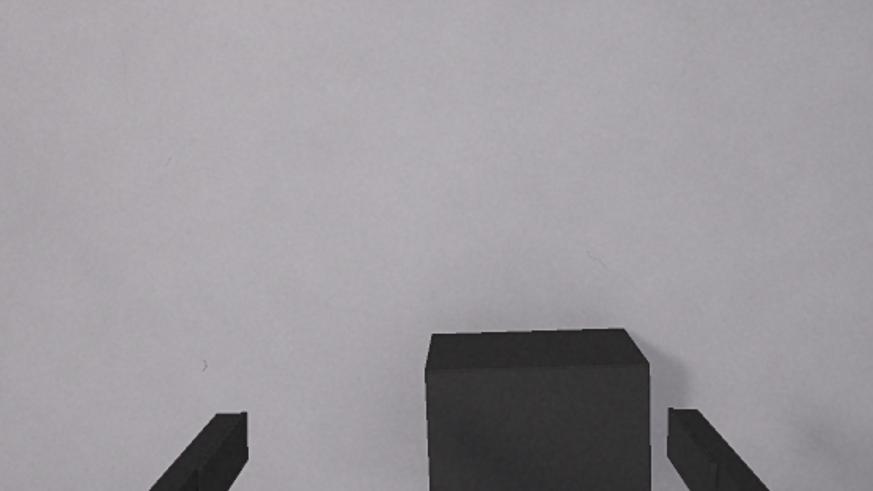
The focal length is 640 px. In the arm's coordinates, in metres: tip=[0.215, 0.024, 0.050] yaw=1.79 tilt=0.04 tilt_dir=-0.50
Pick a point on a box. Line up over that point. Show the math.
Box: pixel (538, 443)
Spot straight below the gripper: (465, 296)
Error right in the picture ~ 0.024 m
Error up in the picture ~ -0.037 m
Picture right, in the arm's axes = (cos(yaw), sin(yaw)) = (cos(1.79), sin(1.79)) = (-0.217, 0.976)
Picture up, in the arm's axes = (-sin(yaw), cos(yaw)) = (-0.976, -0.217)
Move = error right * picture right + error up * picture up = 0.024 * (-0.217, 0.976) + (-0.037) * (-0.976, -0.217) = (0.031, 0.031) m
Target = tip + move = (0.215, 0.024) + (0.031, 0.031) = (0.246, 0.055) m
Distance to move = sqrt(0.031**2 + 0.031**2) = 0.044 m
Lined up already (within 0.02 m)? 0.044 >= 0.02, so no
